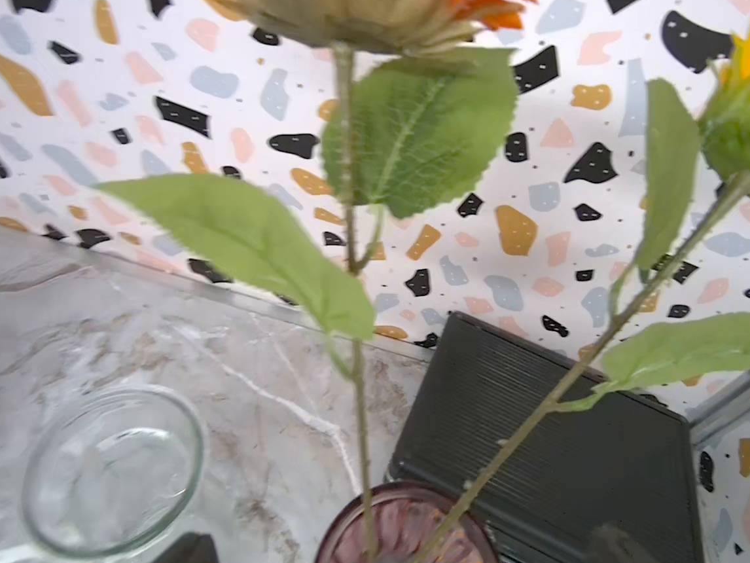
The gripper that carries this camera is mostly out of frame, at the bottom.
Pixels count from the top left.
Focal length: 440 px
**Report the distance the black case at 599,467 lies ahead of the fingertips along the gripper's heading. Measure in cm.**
26.5 centimeters.

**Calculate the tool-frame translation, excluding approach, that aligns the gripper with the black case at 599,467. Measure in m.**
Right 0.192 meters, down 0.245 meters.

